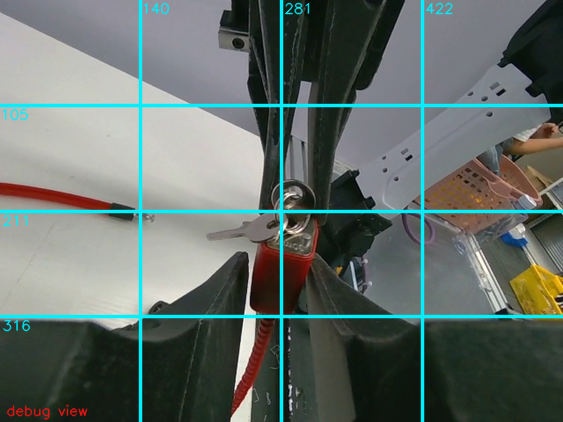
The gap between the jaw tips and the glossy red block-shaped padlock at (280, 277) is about 26 mm.
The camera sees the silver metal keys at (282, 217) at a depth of 123 mm.
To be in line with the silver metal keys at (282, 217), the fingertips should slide 3 mm right.
